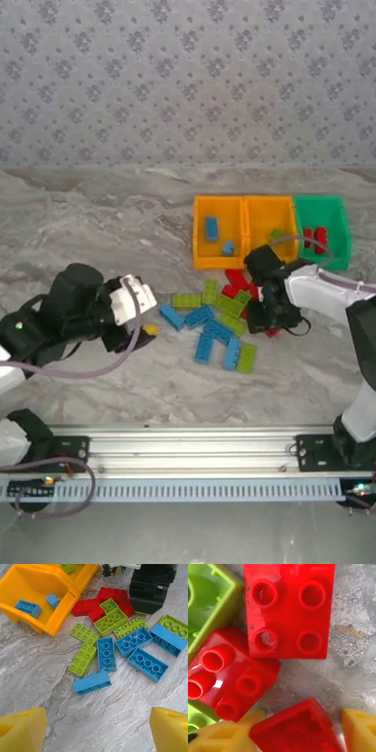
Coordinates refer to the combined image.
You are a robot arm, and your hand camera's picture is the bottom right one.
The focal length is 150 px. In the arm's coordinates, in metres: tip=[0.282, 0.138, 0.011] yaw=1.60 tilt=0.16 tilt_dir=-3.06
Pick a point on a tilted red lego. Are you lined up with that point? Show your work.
Tilted red lego: pixel (293, 728)
Spot straight below the gripper: (303, 716)
Gap right in the picture ≈ -0.005 m
Gap up in the picture ≈ 0.010 m (as if seen from straight overhead; perspective puts the point's pixel below the landing spot)
Picture right, in the arm's axes = (cos(yaw), sin(yaw)) = (cos(1.60), sin(1.60)) = (-0.029, 1.000)
Picture up, in the arm's axes = (-sin(yaw), cos(yaw)) = (-1.000, -0.029)
Move = gap right * picture right + gap up * picture up = -0.005 * (-0.029, 1.000) + 0.010 * (-1.000, -0.029) = (-0.010, -0.005) m
New position = tip + move = (0.282, 0.138) + (-0.010, -0.005) = (0.272, 0.133) m
Length of the move = sqrt((-0.010)^2 + (-0.005)^2) = 0.011 m
Lined up (within 0.02 m)? 0.011 < 0.02, so yes
